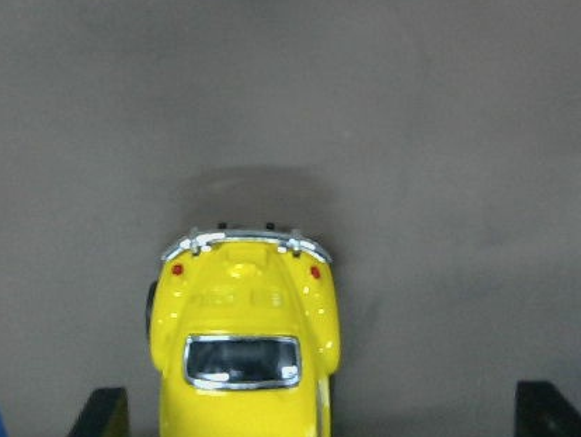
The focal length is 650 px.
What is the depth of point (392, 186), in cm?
16.6
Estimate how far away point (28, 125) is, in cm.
16.4
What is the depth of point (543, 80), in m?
0.158
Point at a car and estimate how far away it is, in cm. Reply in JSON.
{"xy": [243, 311], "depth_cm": 14.5}
